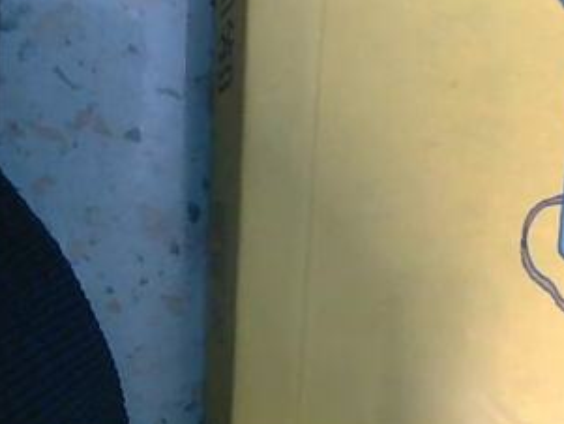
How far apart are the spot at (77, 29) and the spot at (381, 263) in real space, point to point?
4.2 cm
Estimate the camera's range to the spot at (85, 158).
8.2 cm
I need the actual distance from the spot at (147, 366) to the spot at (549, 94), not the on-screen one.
5.7 cm
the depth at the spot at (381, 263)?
8.2 cm
